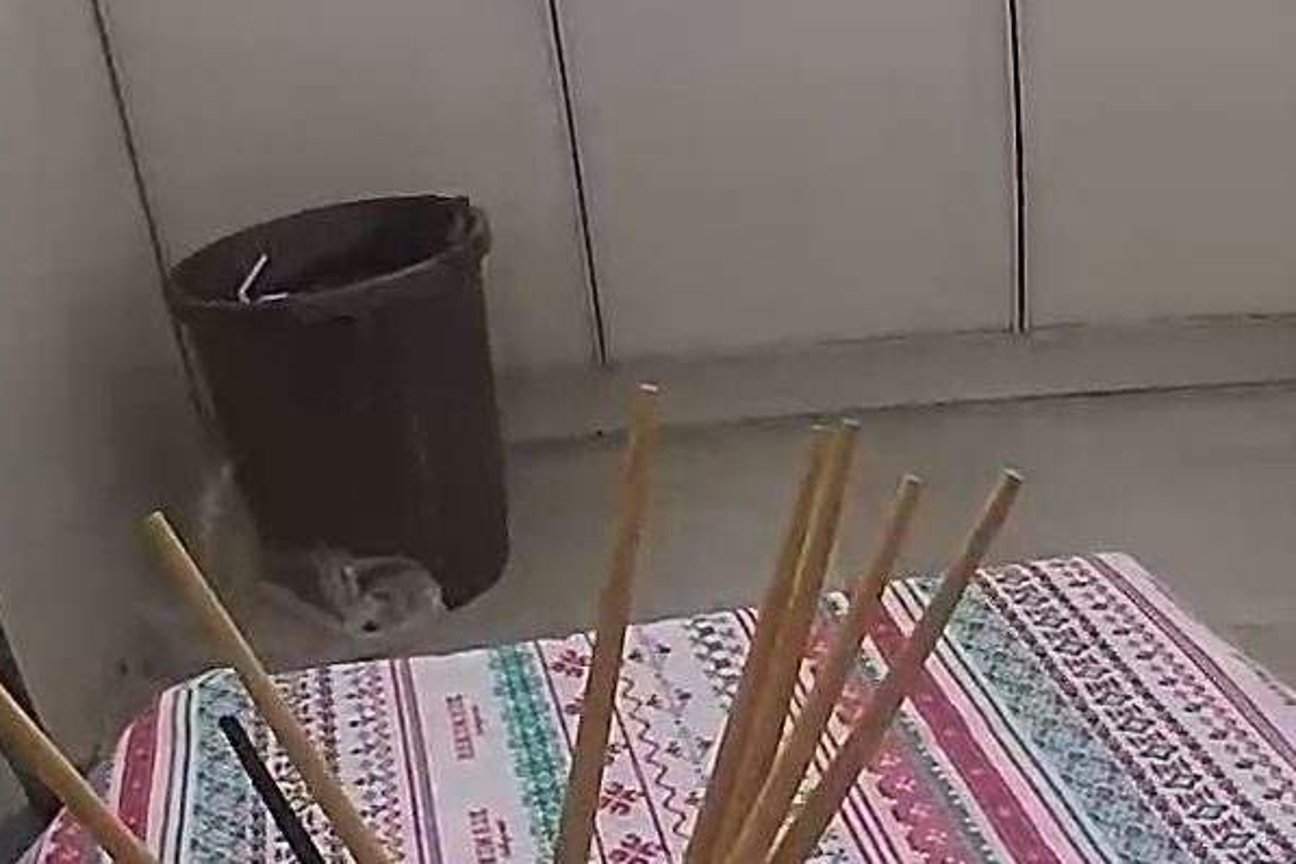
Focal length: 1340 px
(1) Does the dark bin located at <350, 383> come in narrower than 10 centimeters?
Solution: Nope.
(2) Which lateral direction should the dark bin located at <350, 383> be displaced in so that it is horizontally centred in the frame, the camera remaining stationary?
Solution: Right.
